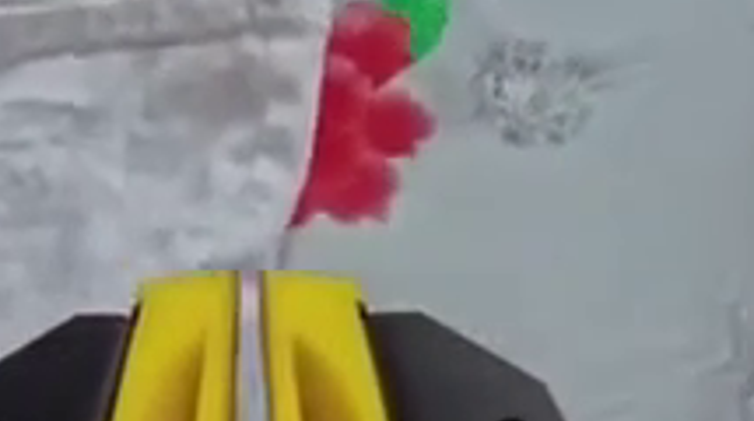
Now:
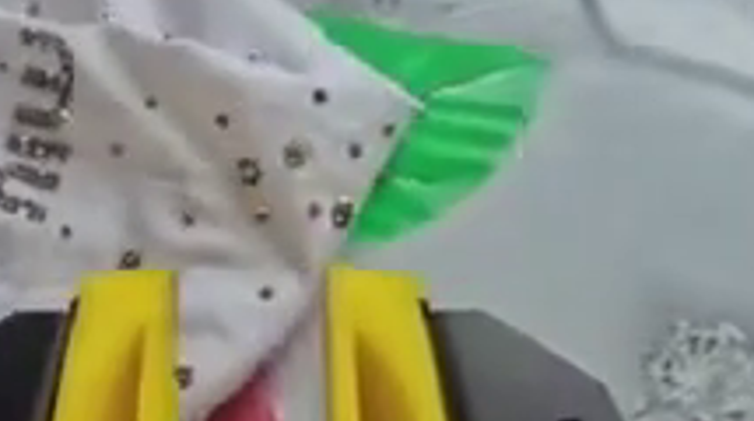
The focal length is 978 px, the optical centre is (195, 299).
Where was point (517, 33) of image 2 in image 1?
out of view
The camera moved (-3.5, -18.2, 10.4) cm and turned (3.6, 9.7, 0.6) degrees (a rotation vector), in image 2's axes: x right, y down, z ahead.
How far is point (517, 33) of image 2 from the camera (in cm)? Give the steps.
Same point in image 1: out of view, so can't triangulate
Depth by eye ≈ 23.6 cm
